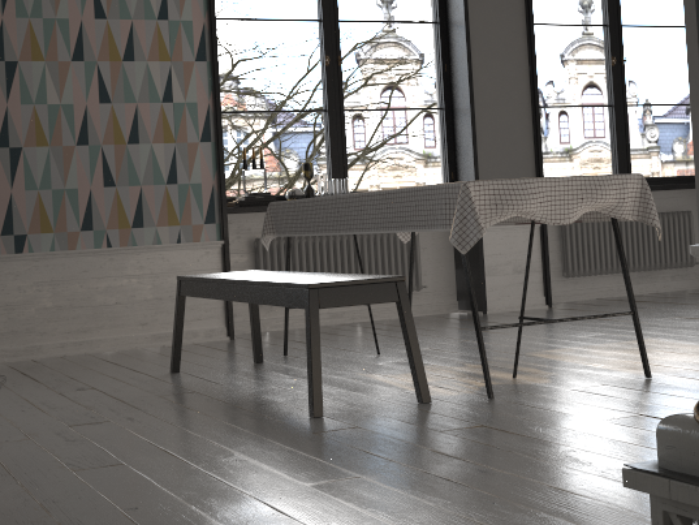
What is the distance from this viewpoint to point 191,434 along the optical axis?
3.79 meters

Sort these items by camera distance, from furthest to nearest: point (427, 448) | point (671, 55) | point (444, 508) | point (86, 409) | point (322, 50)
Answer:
point (671, 55), point (322, 50), point (86, 409), point (427, 448), point (444, 508)

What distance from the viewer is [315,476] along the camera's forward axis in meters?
3.08

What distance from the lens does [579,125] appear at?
4613cm

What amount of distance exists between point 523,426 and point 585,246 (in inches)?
191

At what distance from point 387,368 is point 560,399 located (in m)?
1.24

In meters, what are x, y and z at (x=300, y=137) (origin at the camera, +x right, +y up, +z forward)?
(-1.76, 4.45, 40.81)

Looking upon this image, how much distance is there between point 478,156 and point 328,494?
5.09m

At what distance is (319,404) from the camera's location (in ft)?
13.1

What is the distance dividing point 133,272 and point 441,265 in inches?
89.0

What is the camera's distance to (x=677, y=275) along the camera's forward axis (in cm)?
881

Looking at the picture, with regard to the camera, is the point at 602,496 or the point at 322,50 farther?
the point at 322,50

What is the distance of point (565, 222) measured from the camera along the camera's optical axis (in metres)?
4.35

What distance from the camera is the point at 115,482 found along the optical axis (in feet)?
10.2

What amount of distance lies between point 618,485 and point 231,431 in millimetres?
1425

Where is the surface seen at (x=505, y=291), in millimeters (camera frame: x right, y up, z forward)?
(1044, -188, 7799)

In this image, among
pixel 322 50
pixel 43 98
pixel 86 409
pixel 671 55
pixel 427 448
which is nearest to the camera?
pixel 427 448

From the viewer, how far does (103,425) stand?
4.07 meters

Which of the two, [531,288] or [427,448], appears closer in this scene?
[427,448]

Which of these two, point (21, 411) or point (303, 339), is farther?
point (303, 339)

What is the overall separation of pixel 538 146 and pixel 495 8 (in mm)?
980

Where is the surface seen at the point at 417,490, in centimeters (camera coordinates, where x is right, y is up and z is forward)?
(16, -55, 286)

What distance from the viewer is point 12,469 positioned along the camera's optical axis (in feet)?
11.0
